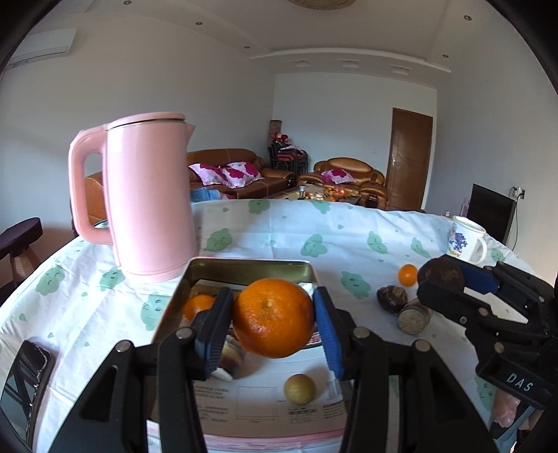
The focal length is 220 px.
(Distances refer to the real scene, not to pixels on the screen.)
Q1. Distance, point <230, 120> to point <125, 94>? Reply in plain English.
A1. The distance is about 6.5 ft.

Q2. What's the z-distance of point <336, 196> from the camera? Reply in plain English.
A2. Depth: 6.8 ft.

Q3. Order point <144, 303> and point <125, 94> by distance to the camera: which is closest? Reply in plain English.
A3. It looks like point <144, 303> is nearer.

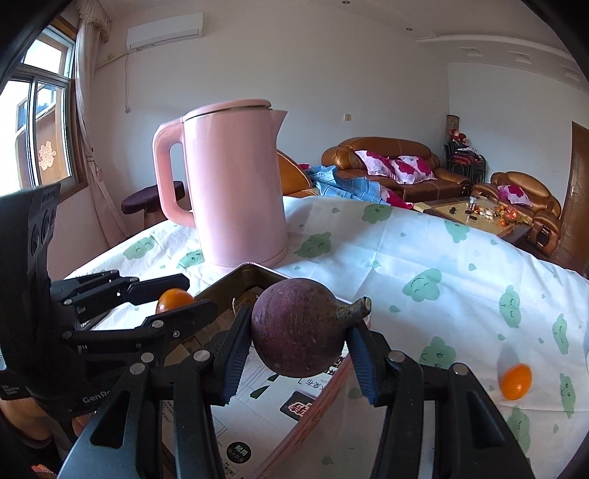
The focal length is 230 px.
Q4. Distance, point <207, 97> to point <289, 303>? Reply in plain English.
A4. The distance is about 8.1 ft.

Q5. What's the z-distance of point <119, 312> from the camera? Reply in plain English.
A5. Depth: 0.8 ft.

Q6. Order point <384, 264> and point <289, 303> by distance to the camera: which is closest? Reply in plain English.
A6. It looks like point <289, 303> is nearer.

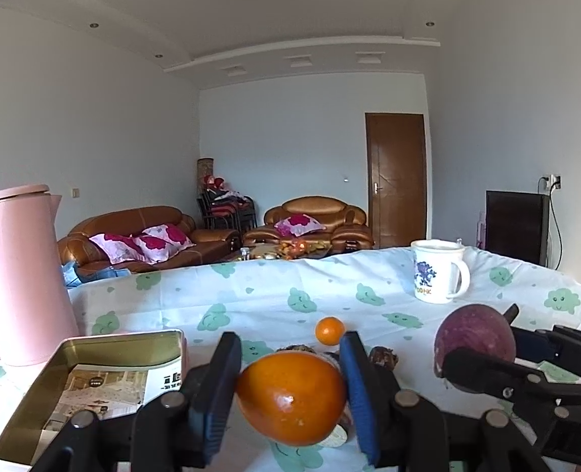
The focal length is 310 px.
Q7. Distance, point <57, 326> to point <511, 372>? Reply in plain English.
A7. The distance is about 1.5 ft.

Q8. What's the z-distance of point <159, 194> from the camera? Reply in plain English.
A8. Depth: 12.3 ft.

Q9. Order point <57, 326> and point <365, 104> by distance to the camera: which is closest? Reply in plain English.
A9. It looks like point <57, 326> is nearer.

